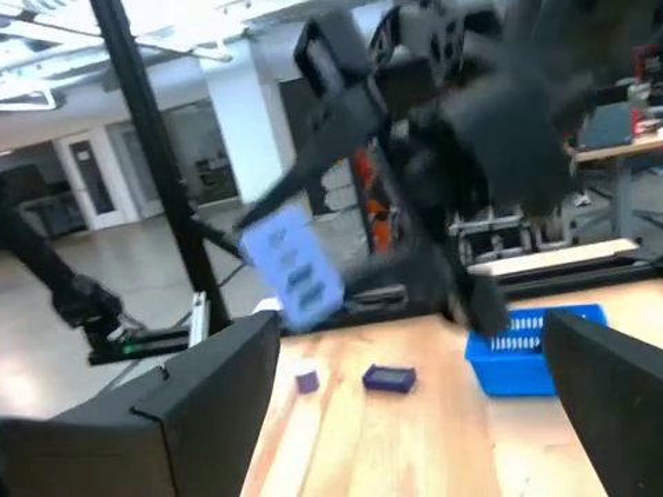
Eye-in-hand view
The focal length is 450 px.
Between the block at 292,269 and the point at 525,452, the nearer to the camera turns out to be the block at 292,269.
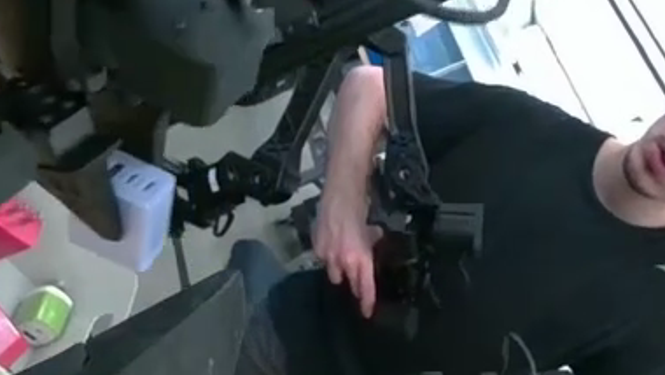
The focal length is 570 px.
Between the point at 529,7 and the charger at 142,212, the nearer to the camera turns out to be the charger at 142,212.
